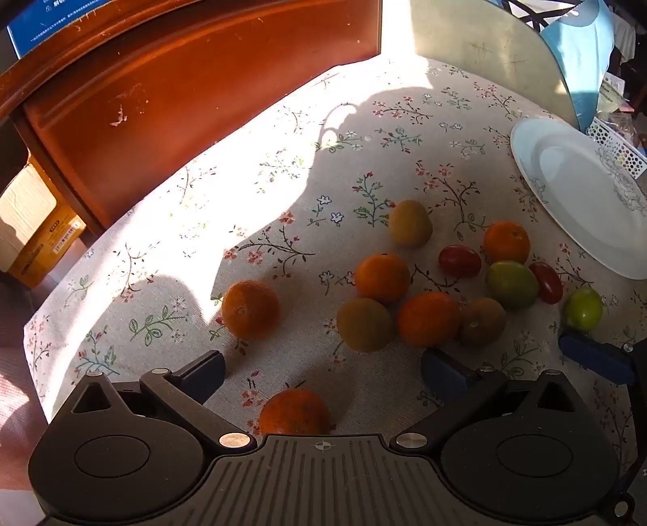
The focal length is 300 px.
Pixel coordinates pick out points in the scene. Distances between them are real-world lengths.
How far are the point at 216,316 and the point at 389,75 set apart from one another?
13.45 inches

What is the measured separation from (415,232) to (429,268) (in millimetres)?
24

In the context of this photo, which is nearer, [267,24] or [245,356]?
[245,356]

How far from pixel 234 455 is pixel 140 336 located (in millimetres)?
145

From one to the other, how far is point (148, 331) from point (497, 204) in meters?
0.265

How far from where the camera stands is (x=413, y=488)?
45 millimetres

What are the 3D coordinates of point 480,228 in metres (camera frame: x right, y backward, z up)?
(0.112, -0.195, 0.037)

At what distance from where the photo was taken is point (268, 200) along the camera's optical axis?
0.213 metres

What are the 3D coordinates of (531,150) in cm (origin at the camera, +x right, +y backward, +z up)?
(19.8, -22.0, 12.4)

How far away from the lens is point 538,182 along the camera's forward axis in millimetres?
197

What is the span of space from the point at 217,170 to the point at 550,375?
263mm

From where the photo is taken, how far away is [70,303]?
0.581ft

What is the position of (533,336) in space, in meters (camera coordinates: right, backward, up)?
(0.128, -0.151, -0.035)

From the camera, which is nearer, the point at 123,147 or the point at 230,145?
the point at 123,147

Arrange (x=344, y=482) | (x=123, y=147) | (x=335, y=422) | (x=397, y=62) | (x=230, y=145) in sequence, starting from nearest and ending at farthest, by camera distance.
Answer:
(x=344, y=482)
(x=335, y=422)
(x=123, y=147)
(x=230, y=145)
(x=397, y=62)

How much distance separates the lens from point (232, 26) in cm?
19.0

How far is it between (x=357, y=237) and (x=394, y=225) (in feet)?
0.089

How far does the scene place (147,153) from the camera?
0.215 meters

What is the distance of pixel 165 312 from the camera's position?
0.563ft

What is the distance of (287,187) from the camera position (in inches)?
8.64

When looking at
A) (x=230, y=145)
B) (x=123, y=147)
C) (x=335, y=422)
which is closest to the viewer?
(x=335, y=422)

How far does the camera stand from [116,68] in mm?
142

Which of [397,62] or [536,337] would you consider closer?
[536,337]
